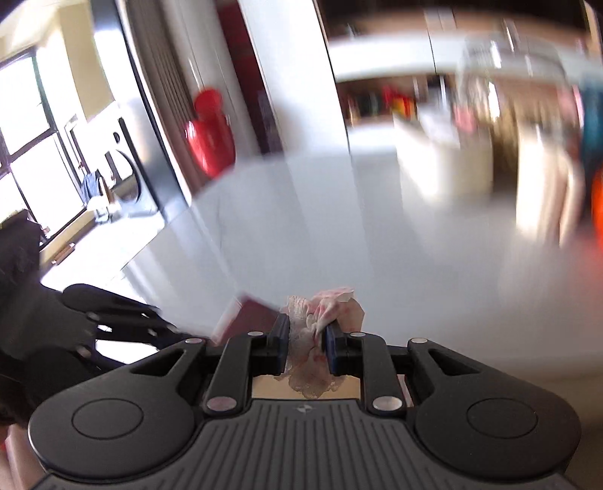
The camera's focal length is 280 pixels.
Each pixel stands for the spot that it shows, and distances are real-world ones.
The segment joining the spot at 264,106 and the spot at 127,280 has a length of 1.679 m.
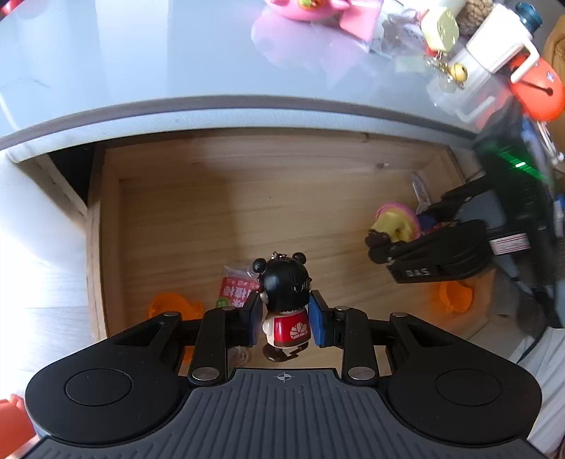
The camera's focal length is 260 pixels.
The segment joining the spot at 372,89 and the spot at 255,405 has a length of 0.172 m.
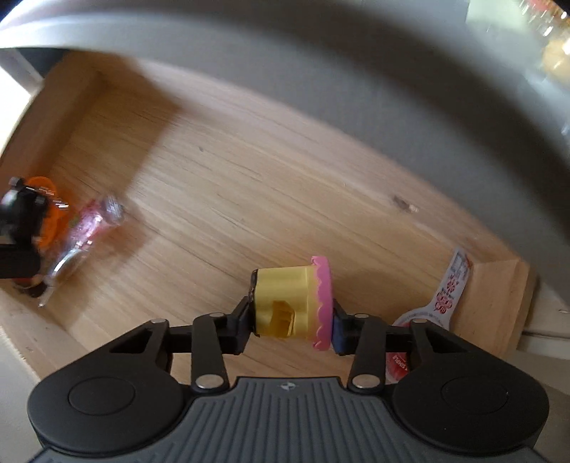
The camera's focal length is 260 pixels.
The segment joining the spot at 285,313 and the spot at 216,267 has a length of 0.070 m.
